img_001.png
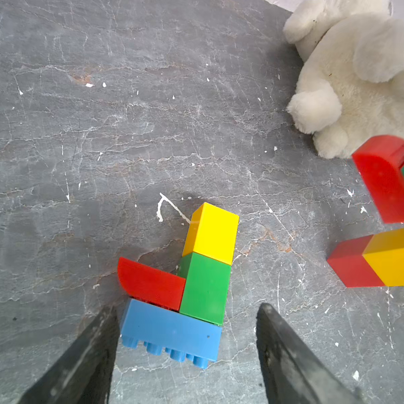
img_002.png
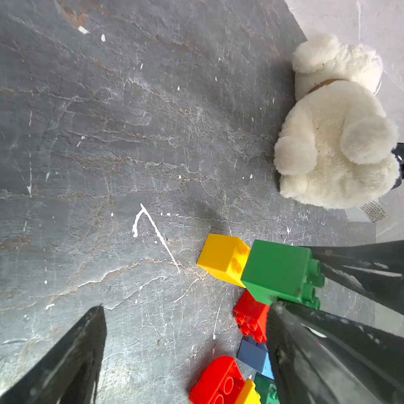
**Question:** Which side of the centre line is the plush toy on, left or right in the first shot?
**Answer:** right

